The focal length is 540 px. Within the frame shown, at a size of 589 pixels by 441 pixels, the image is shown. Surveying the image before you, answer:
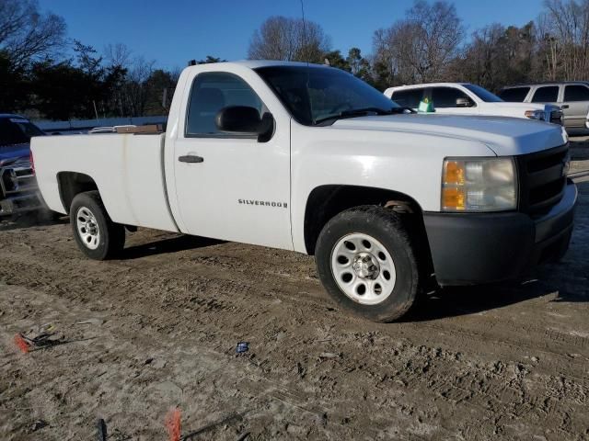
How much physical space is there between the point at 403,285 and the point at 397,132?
3.38ft

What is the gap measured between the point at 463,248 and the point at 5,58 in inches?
1481

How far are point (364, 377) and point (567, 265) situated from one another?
8.81 feet

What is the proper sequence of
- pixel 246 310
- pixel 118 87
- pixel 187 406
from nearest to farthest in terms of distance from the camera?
pixel 187 406, pixel 246 310, pixel 118 87

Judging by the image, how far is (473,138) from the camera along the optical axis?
3424mm

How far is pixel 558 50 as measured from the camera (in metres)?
41.8

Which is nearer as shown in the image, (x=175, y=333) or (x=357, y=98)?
(x=175, y=333)

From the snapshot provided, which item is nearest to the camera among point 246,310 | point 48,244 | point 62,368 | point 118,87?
point 62,368

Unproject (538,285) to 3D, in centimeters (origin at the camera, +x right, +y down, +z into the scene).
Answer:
(201, 53, 445)

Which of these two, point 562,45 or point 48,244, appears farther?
point 562,45

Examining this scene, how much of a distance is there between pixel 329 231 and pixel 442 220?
2.82 feet

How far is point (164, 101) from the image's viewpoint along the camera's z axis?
548cm

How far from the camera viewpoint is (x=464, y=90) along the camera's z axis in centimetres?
1261

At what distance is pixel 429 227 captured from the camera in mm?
3447

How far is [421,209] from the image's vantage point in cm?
349

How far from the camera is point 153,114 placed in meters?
32.9

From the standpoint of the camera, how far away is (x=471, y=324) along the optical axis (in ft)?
12.5

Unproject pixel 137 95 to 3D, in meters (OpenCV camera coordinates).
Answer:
(-10.19, -8.16, 35.03)

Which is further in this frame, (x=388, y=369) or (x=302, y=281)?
(x=302, y=281)

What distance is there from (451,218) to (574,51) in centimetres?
4231

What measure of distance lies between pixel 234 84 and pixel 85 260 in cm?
292

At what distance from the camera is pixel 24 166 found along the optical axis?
8.23m

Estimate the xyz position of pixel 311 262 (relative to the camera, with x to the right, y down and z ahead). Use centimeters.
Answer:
(17, 43, 554)
